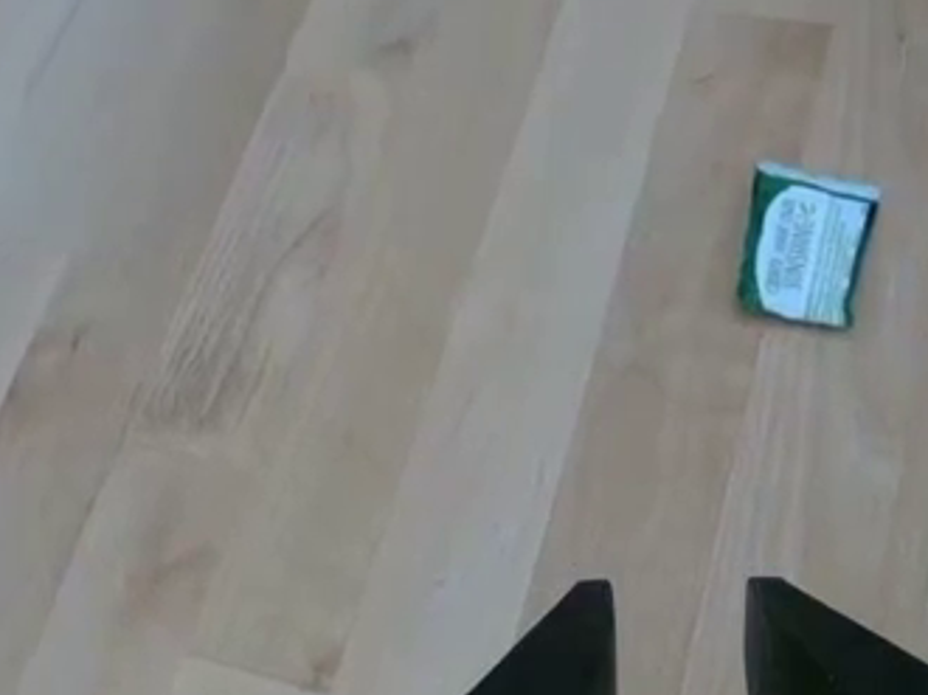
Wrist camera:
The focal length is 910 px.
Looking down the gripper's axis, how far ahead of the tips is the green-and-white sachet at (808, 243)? Looks like 18.6 cm.
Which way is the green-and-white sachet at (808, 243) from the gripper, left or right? Right, no doubt.
